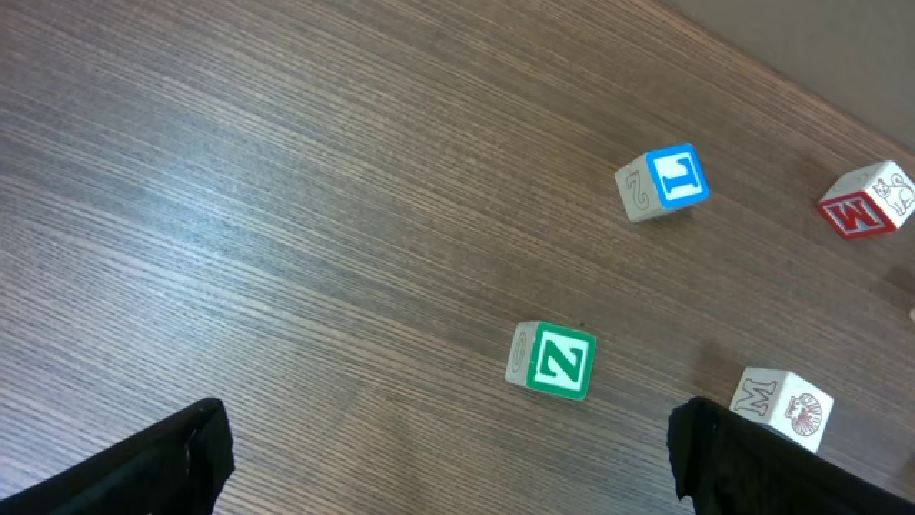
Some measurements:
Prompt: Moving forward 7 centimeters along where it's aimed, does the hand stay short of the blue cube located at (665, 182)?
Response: Yes.

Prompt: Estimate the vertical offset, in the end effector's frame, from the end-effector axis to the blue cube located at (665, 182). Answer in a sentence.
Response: In the tool frame, the up-or-down offset from the tool line to the blue cube located at (665, 182) is 0.3 centimeters up.

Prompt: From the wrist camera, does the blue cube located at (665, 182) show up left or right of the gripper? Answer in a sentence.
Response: For alignment with the blue cube located at (665, 182), the direction of travel is right.

